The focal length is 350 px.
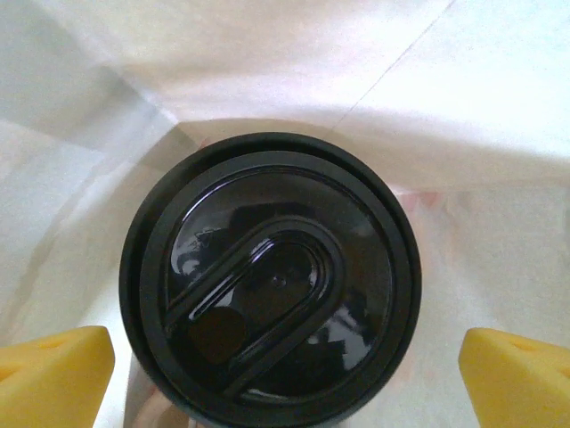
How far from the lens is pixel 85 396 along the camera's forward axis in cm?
8.3

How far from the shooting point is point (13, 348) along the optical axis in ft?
0.254

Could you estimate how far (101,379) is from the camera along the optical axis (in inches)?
3.53

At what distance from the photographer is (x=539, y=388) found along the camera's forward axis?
6.6cm

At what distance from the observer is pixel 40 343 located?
0.261ft

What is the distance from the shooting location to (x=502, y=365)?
3.03 inches

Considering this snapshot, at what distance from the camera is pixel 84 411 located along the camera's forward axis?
3.24 inches
